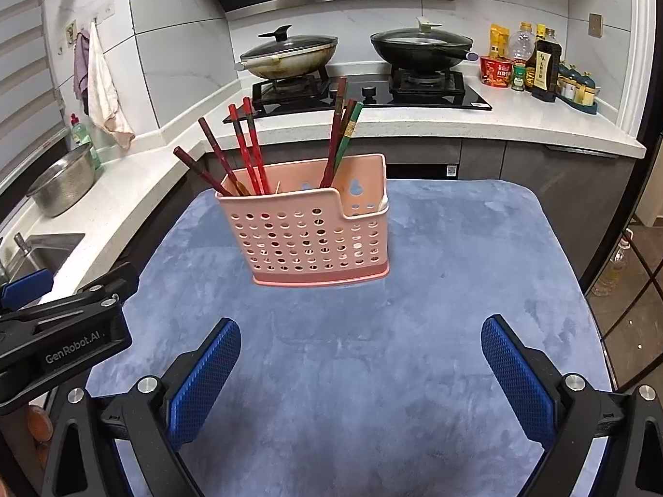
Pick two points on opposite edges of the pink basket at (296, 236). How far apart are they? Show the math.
Physical size: about 15.9 cm
Edge pixels: (298, 161), (310, 286)
Size in the image = sqrt((310 - 298)^2 + (286 - 161)^2) = 126 px
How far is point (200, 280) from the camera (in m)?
0.399
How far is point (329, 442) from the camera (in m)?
0.237
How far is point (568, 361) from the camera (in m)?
0.265
